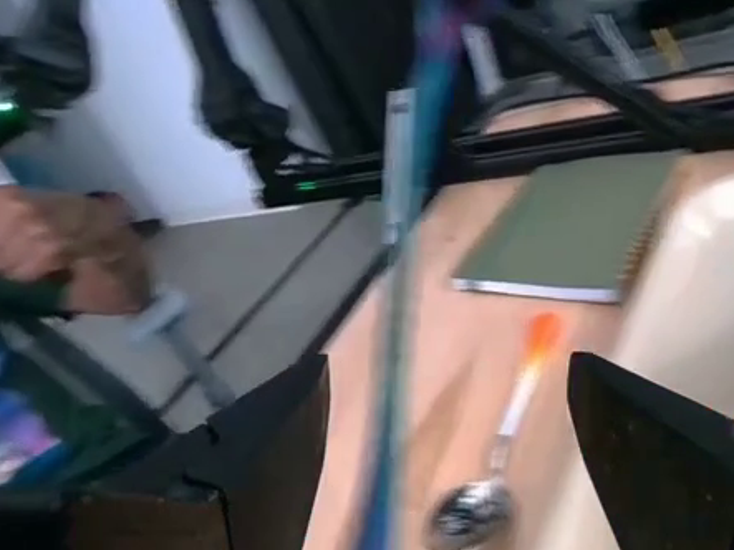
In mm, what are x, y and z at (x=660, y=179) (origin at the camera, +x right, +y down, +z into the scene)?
(223, -72, 392)

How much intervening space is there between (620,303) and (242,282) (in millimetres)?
1968

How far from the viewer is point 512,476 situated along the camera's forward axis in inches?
10.02

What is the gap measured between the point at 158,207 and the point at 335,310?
2758mm

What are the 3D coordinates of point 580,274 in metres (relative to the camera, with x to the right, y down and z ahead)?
(0.140, -0.001, 0.342)

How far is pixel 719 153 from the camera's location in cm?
40.3

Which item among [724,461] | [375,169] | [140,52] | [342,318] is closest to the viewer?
[724,461]

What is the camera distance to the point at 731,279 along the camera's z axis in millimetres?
293

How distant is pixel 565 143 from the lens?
1.596 feet

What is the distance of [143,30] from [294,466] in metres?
2.67

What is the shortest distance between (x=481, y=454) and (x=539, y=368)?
0.210ft

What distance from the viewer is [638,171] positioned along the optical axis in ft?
1.35

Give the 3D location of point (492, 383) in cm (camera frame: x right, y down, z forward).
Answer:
(7.4, 6.3, 30.8)

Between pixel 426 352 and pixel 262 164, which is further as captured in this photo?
pixel 262 164

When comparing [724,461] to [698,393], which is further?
[698,393]

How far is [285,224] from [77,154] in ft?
4.22

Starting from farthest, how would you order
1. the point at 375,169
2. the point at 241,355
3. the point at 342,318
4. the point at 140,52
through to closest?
1. the point at 140,52
2. the point at 241,355
3. the point at 375,169
4. the point at 342,318

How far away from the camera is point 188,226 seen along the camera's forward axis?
303.3 cm

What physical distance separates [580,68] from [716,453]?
1.401 feet

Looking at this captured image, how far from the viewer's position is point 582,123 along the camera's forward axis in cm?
49.7

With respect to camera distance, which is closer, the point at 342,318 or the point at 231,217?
the point at 342,318

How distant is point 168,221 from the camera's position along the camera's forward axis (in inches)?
117.87

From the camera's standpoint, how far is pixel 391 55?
49.1 centimetres
